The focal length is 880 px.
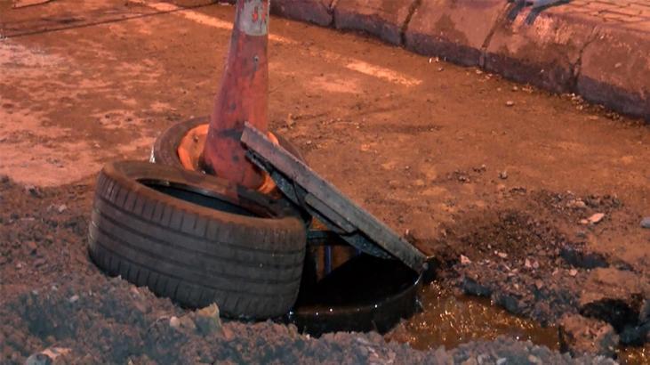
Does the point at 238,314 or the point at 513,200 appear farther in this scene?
the point at 513,200

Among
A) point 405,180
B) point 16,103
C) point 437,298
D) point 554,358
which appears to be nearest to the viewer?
point 554,358

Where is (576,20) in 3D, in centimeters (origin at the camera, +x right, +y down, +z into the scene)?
(178, -115, 622)

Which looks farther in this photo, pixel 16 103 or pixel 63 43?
pixel 63 43

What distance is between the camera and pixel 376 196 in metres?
4.55

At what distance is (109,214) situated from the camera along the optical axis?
322cm

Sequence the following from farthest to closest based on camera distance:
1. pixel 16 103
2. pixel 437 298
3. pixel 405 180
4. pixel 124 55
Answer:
pixel 124 55 > pixel 16 103 > pixel 405 180 > pixel 437 298

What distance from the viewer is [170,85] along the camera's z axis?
20.2 ft

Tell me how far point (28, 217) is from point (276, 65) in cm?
321

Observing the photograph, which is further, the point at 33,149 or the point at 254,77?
the point at 33,149

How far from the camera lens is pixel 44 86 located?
599cm

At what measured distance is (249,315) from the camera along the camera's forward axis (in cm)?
320

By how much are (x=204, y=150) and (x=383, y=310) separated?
115 centimetres

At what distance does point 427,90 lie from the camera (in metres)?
6.27

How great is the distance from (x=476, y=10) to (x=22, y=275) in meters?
4.49

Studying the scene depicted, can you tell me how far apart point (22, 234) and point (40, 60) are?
11.0 feet

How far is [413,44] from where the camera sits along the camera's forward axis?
281 inches

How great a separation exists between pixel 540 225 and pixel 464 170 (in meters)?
0.77

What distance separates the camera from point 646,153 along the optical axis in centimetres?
527

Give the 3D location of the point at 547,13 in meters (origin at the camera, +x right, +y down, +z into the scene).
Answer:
(1.62, -1.23, 6.39)

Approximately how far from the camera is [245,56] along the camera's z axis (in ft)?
12.9

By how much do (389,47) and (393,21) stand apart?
0.22 metres

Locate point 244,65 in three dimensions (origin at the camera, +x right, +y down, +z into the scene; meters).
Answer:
(-0.36, -0.53, 3.96)
